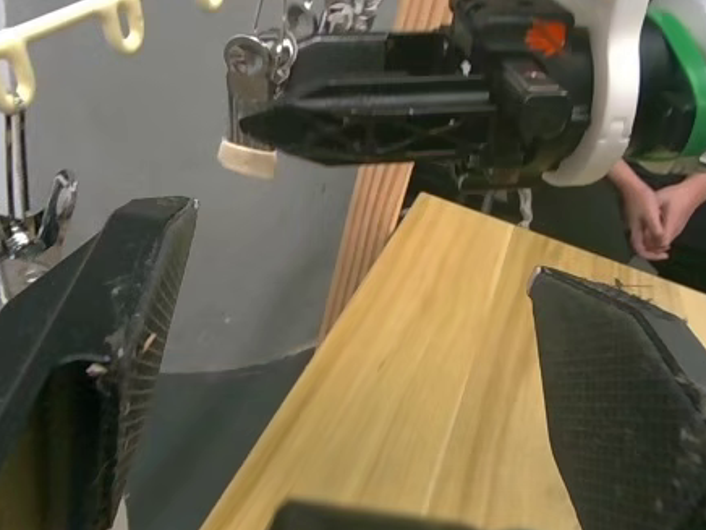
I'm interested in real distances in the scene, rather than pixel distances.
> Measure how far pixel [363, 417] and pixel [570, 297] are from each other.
The distance is about 32.0 cm.
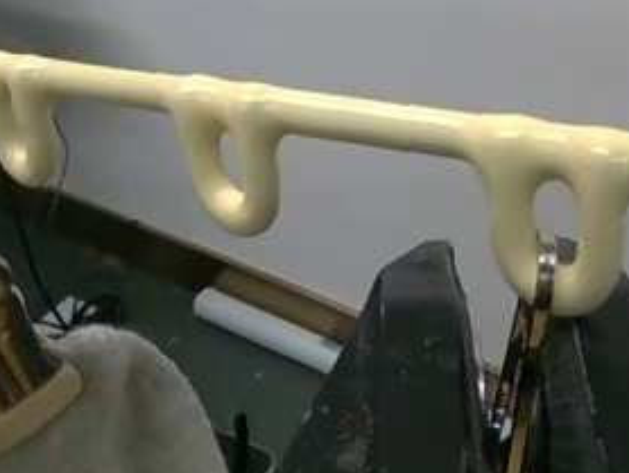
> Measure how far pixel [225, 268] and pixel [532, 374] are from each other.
The distance is about 125.1 cm.
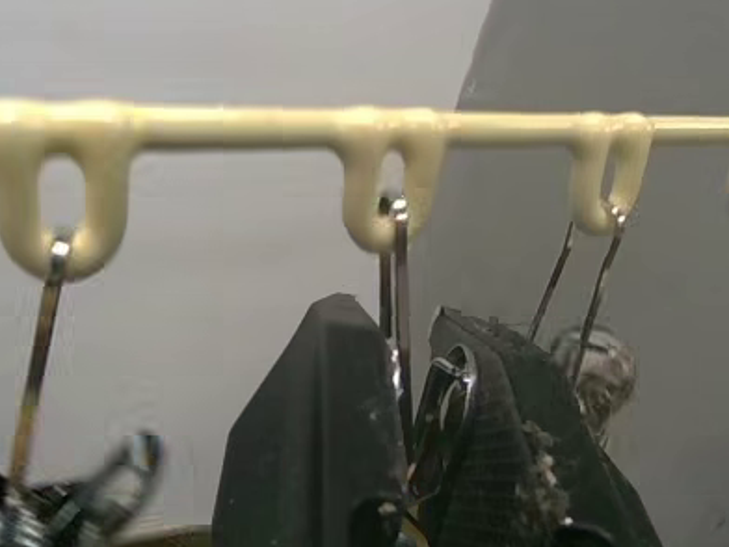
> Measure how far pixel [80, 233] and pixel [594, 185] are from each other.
The distance is about 9.0 cm.
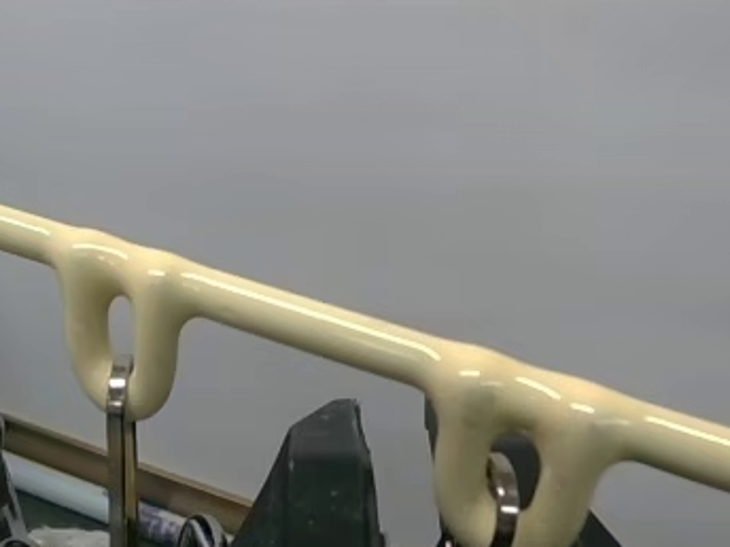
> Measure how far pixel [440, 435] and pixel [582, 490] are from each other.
The distance is about 1.3 cm.
